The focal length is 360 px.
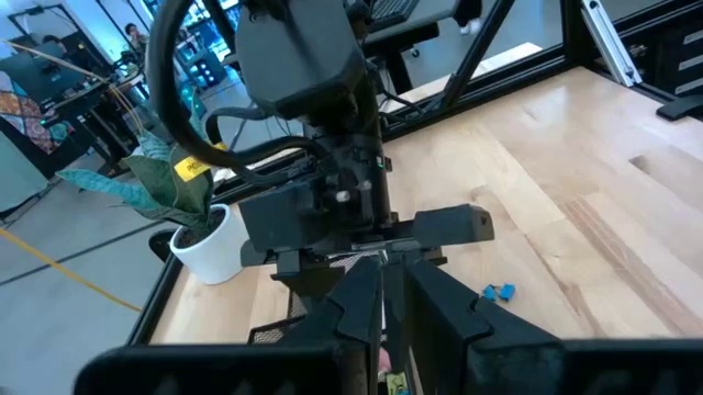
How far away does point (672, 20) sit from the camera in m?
0.54

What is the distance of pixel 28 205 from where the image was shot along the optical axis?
4.73m

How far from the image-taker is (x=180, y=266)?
0.58 metres

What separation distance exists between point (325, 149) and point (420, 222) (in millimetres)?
77

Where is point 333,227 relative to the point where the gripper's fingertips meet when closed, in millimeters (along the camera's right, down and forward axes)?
(-22, -4, 94)

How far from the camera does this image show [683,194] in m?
0.34

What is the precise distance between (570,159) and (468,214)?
1.057 feet

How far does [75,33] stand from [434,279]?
505.7cm

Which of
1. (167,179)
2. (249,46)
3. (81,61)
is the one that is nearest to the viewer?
(249,46)

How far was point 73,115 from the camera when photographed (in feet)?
12.16

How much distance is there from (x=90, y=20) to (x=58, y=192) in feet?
8.04

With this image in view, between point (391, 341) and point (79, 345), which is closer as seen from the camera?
point (391, 341)

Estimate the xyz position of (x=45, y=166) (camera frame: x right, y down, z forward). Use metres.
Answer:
(-4.134, -0.468, 4.709)

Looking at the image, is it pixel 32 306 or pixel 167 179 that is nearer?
pixel 167 179

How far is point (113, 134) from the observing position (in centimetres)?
398.7

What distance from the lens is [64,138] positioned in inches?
169.16

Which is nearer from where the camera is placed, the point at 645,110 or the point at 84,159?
the point at 645,110

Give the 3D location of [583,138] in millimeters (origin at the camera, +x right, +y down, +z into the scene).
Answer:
(291, -79, 447)

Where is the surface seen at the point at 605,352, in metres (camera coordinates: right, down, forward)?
(0.025, 0.015, 0.035)

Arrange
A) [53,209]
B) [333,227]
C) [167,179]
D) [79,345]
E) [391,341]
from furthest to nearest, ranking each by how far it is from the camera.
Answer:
[53,209], [79,345], [167,179], [391,341], [333,227]

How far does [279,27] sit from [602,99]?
50.1 centimetres

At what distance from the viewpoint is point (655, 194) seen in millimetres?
347

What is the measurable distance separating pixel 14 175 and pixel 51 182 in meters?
0.42

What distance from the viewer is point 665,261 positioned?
0.967ft

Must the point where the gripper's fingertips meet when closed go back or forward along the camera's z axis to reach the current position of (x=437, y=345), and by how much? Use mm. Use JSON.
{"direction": "back", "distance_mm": 36}

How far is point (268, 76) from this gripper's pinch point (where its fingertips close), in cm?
11.7

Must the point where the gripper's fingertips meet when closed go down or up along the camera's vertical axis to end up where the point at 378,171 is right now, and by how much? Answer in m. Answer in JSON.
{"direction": "up", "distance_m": 0.039}
